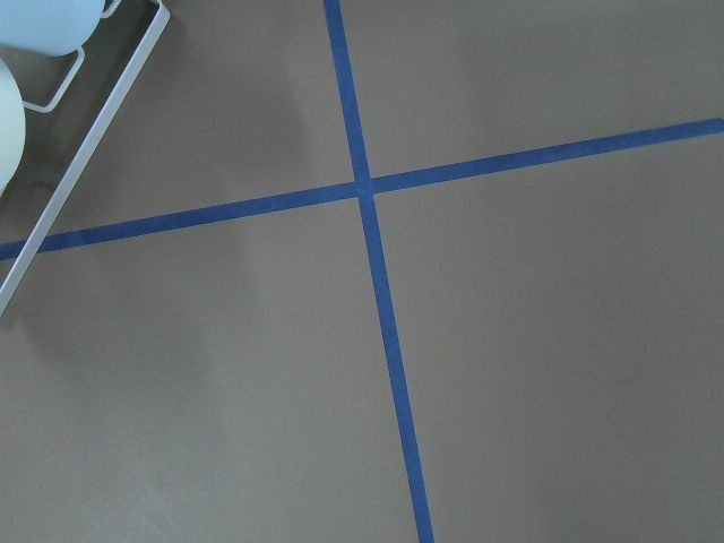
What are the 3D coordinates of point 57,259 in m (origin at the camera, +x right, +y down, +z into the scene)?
(-0.192, -0.009, 0.330)

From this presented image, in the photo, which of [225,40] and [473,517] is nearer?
[225,40]

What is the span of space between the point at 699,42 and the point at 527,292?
0.193m

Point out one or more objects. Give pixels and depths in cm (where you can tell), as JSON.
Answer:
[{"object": "wire cup rack", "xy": [68, 126]}, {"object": "tape cross", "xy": [362, 186], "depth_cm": 33.2}]

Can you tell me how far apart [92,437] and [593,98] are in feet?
1.267

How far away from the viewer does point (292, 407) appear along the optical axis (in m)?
0.340

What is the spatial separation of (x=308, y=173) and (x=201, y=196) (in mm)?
68

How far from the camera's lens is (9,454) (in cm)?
33.7

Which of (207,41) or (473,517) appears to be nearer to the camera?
(207,41)

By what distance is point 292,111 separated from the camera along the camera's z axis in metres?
0.329

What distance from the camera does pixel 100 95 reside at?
323mm

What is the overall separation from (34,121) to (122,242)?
9.1cm

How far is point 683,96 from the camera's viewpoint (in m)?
0.334

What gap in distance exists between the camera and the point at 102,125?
0.322 metres

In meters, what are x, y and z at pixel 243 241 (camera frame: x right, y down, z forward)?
(-0.075, -0.021, 0.333)

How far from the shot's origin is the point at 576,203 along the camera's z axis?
1.104 feet

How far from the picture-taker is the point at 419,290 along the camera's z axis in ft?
1.107
